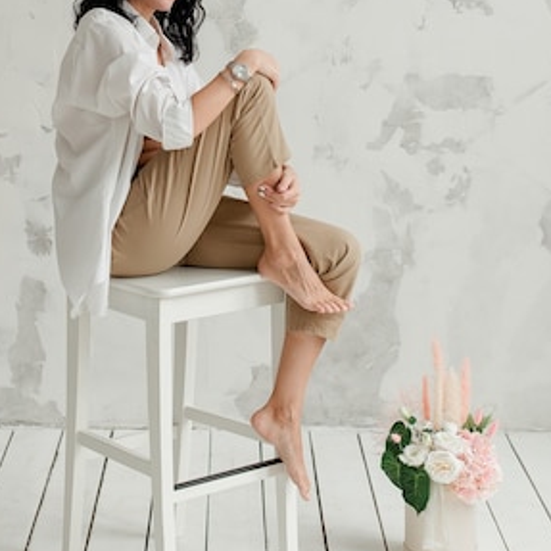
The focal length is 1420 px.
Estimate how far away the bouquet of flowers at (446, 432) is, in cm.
259.4
